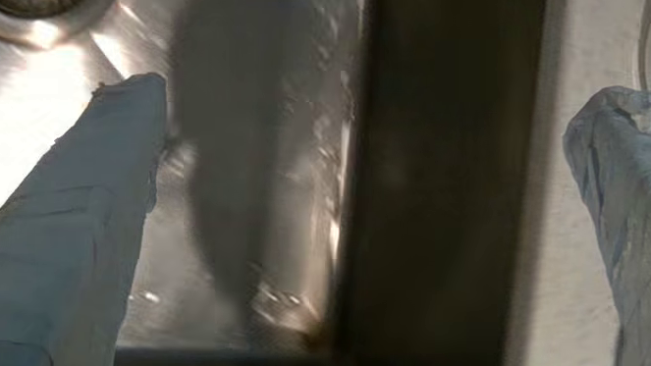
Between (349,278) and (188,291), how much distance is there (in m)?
0.12

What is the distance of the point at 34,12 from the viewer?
0.41 metres

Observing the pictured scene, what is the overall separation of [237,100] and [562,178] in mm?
244

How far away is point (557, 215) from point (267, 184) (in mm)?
227

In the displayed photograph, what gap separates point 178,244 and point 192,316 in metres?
0.05

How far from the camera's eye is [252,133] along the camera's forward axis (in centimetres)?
46.1

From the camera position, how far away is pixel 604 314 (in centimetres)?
30.7

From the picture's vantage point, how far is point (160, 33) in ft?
1.44

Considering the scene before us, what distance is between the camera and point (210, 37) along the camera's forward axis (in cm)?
44.9

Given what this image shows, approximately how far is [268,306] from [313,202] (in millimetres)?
83

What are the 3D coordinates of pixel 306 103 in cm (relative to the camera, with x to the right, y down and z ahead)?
(-1.4, -6.0, 47.1)

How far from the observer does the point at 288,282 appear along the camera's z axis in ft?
1.55

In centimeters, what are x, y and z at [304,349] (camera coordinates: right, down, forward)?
(-1.6, 12.3, 47.7)

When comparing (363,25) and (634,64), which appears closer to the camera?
(634,64)

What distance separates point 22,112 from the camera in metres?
0.42

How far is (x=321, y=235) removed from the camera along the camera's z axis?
478 mm

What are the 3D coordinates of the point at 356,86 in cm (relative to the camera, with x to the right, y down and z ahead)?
(2.3, -7.3, 47.5)

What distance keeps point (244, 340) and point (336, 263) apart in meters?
0.09

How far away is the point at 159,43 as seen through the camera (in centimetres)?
43.9
